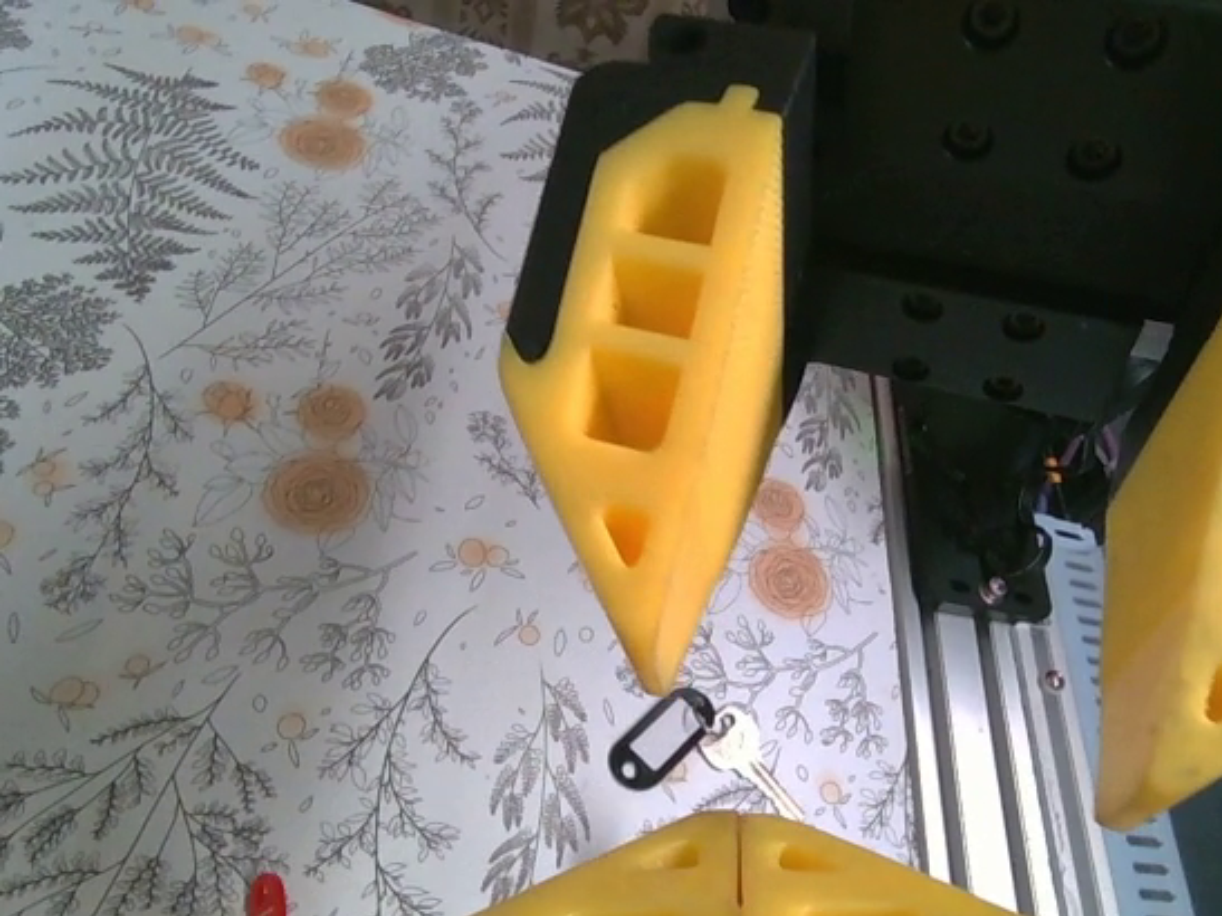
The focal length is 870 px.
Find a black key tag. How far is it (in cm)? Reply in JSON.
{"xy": [678, 724], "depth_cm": 34.3}
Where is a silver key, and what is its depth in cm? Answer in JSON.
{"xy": [731, 747], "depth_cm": 34.6}
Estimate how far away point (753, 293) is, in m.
0.101
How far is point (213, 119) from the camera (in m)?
0.435
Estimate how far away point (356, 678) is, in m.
0.315
